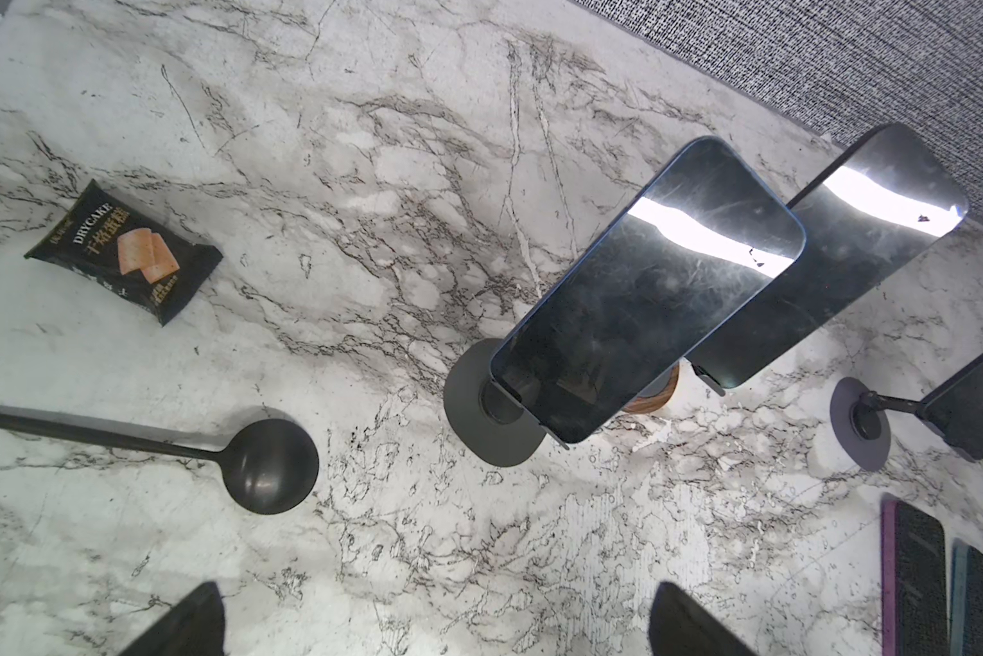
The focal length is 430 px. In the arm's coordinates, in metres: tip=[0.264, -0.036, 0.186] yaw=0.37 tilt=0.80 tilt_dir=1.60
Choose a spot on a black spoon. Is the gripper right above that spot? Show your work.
Black spoon: at (266, 467)
Spot straight below the gripper: (332, 530)
Offset right in the picture ~ -0.039 m
Offset up in the picture ~ 0.032 m
Picture right, in the arm's axes = (cos(yaw), sin(yaw)) = (cos(0.37), sin(0.37)) = (0.932, 0.362)
Picture up, in the arm's axes = (-sin(yaw), cos(yaw)) = (-0.362, 0.932)
Move = offset right * picture right + offset up * picture up = -0.039 * (0.932, 0.362) + 0.032 * (-0.362, 0.932) = (-0.048, 0.016) m
Target = tip + move = (0.264, -0.036) + (-0.048, 0.016) = (0.216, -0.020) m
Distance to move = sqrt((-0.048)**2 + 0.016**2) = 0.051 m
Lined up (within 0.02 m)? 0.051 >= 0.02, so no
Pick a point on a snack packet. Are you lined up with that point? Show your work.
Snack packet: at (125, 259)
Spot straight below the gripper: (332, 530)
Offset right in the picture ~ -0.118 m
Offset up in the picture ~ 0.132 m
Picture right, in the arm's axes = (cos(yaw), sin(yaw)) = (cos(0.37), sin(0.37)) = (0.932, 0.362)
Picture up, in the arm's axes = (-sin(yaw), cos(yaw)) = (-0.362, 0.932)
Move = offset right * picture right + offset up * picture up = -0.118 * (0.932, 0.362) + 0.132 * (-0.362, 0.932) = (-0.158, 0.080) m
Target = tip + move = (0.264, -0.036) + (-0.158, 0.080) = (0.106, 0.044) m
Distance to move = sqrt((-0.158)**2 + 0.080**2) = 0.177 m
Lined up (within 0.02 m)? 0.177 >= 0.02, so no
